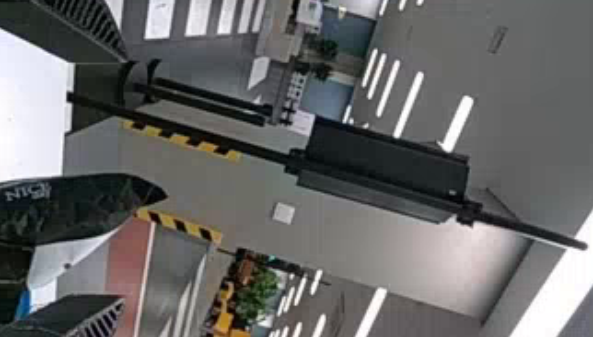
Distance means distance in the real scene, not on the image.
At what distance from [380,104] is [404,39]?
1.270 metres

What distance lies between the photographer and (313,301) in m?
6.474

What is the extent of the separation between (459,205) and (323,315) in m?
4.851

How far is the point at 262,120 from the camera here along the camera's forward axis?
2435 mm

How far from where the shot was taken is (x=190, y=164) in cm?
247.4

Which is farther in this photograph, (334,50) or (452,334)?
(334,50)

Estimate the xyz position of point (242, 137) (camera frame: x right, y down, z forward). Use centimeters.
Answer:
(-35.4, -20.0, 255.9)

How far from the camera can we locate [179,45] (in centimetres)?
295.6

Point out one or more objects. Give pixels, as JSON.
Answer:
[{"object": "held packet", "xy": [52, 209]}]

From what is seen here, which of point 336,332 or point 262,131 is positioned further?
point 336,332

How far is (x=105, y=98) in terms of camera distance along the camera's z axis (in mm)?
2164

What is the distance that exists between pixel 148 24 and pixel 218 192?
1.111 m

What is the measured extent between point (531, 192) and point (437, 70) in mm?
3086

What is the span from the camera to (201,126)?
2.551 meters

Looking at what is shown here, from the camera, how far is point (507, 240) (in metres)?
2.449

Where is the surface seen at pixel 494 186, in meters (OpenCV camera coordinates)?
(1.524, 0.145, 3.161)

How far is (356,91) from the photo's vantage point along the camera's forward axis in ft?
33.478

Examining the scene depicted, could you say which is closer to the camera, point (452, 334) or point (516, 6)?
point (452, 334)
